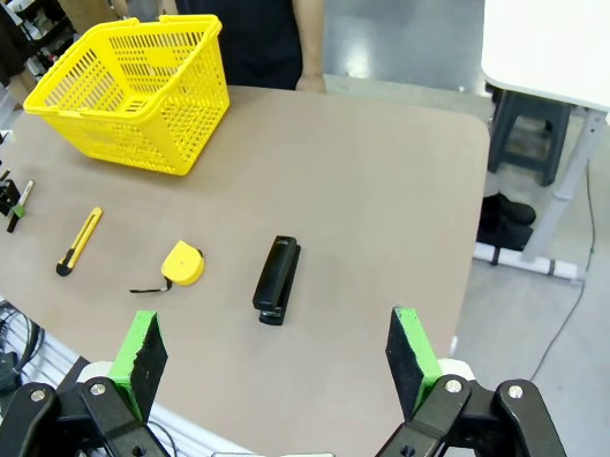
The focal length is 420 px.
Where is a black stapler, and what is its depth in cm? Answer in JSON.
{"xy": [277, 277], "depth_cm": 52.9}
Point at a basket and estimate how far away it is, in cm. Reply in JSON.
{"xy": [113, 92], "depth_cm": 88.0}
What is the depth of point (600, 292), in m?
1.18
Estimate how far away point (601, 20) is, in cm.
74.0
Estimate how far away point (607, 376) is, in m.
1.01
